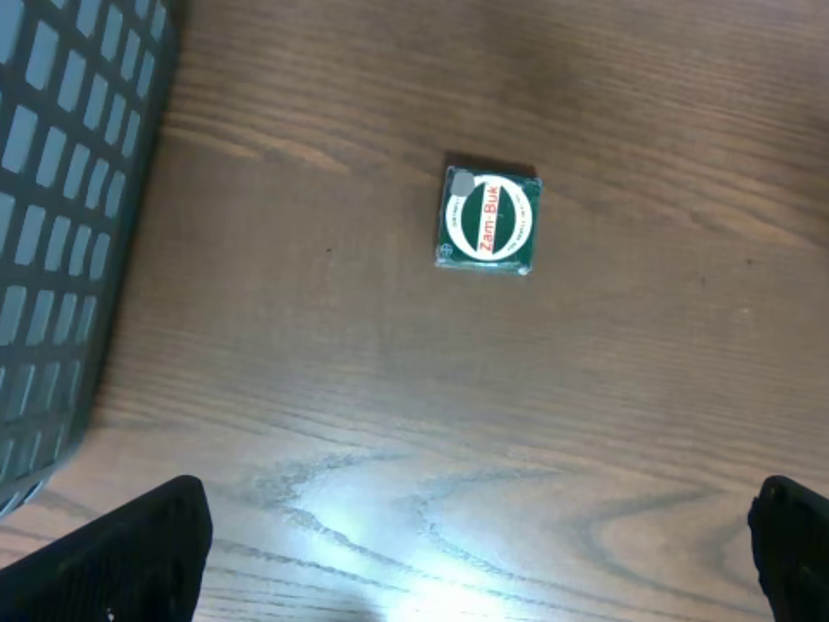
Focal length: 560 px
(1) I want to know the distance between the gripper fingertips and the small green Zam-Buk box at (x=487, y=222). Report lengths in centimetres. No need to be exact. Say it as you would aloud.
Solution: Twenty-eight centimetres
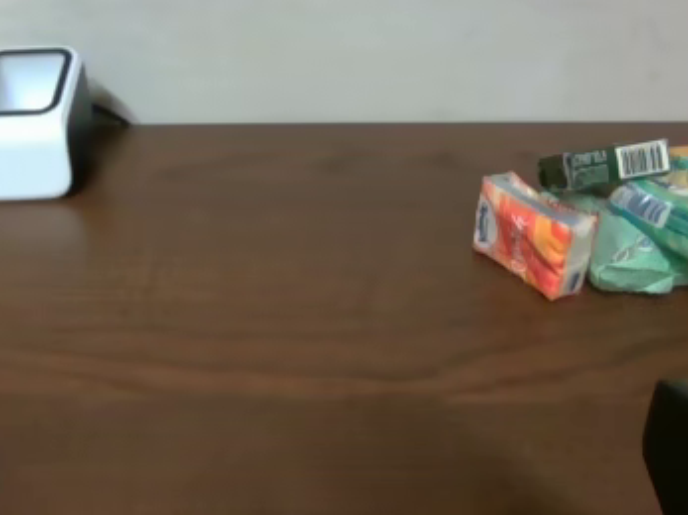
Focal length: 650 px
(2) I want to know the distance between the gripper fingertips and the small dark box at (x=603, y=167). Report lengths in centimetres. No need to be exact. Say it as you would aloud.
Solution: Thirty-six centimetres
